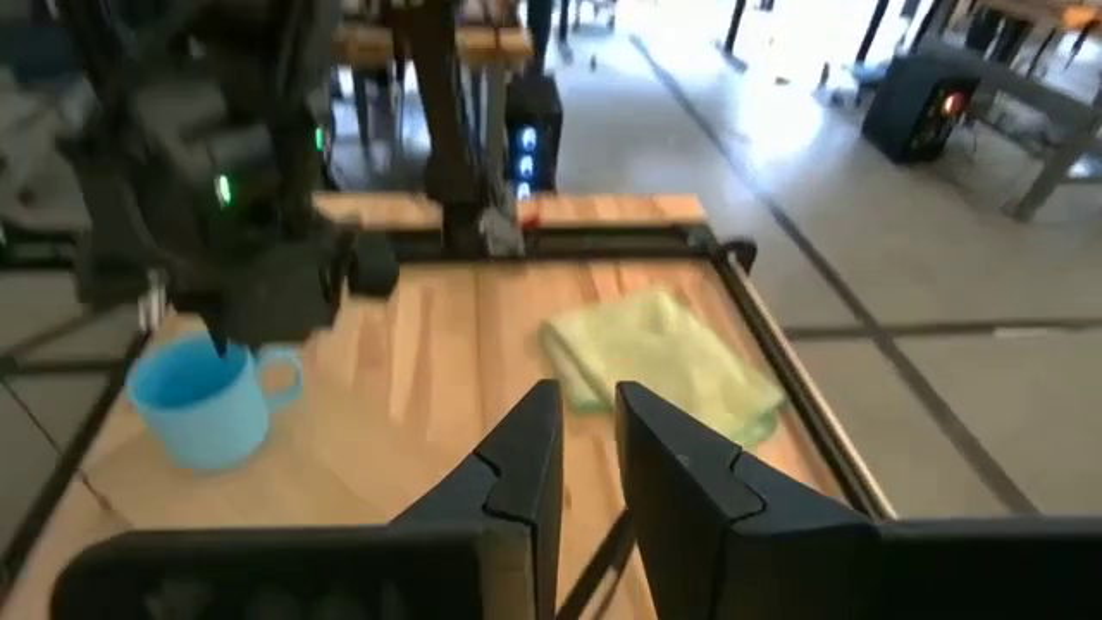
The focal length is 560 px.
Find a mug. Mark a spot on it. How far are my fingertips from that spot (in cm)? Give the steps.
Where the fingertips would meet: at (601, 403), depth: about 10.9 cm
Mug: at (204, 405), depth: about 41.4 cm
Ahead = object depth - fingertip depth = 41.4 - 10.9 = 30.5 cm
Right of the fingertips: about -26.6 cm
Down from the fingertips: about 5.4 cm
Total distance = sqrt(ahead^2 + right^2 + down^2) = sqrt(30.5^2 + (-26.6)^2 + 5.4^2) = 40.8 cm
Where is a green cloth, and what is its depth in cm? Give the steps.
Location: (637, 338)
Edge pixels: (540, 333), (771, 382)
Span in pixels = sqrt((771 - 540)^2 + (382 - 333)^2) = 236 px
Real span: about 27.6 cm
Distance = focal length * real span / span in pixels = 560 * 27.6 / 236 = 65.5 cm
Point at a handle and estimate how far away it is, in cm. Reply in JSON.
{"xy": [281, 396], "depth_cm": 50.4}
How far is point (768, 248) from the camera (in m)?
2.531
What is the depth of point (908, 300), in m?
2.314
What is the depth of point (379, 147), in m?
2.437
